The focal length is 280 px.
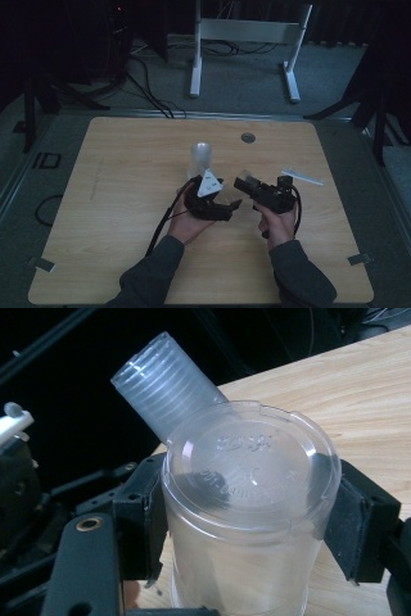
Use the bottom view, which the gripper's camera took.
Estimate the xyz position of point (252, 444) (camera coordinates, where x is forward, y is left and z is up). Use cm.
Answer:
(8.7, -1.5, 0.5)

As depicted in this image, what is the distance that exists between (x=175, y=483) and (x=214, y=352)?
1.578 metres

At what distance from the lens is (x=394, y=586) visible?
0.068 meters

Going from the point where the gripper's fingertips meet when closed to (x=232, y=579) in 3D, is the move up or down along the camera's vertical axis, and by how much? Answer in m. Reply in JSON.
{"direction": "down", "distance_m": 0.028}

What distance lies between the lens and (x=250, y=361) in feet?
5.258

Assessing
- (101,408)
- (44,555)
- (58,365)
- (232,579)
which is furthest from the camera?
(101,408)

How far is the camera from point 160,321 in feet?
4.290

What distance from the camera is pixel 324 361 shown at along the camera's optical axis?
0.416m

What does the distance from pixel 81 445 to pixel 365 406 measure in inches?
41.73

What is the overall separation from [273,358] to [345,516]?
1.585 metres

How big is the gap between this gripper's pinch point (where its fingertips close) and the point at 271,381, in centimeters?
41.1

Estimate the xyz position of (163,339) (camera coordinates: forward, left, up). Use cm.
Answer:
(17.7, 2.6, 7.8)

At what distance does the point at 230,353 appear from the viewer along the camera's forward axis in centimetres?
154.9

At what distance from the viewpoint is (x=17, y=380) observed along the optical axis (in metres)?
0.930

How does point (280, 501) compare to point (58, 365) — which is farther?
point (58, 365)

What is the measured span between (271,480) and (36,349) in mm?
1120

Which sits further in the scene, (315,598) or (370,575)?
(315,598)

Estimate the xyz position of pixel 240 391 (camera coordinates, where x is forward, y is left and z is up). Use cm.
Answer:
(54.1, -6.9, 13.6)

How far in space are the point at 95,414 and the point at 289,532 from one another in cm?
115.4

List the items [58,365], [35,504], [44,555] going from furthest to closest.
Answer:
[58,365] → [35,504] → [44,555]

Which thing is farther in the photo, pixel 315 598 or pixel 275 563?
pixel 315 598

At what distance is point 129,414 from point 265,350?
0.828 meters

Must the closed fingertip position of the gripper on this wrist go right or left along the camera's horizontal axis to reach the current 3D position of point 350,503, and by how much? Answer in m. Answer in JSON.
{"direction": "right", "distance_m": 0.029}

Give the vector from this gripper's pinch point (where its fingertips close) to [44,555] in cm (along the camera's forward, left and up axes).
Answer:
(2.3, 8.9, -3.8)

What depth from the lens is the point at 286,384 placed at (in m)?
0.444

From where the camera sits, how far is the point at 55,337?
38.30 inches

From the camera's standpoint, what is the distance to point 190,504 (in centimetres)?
7.5
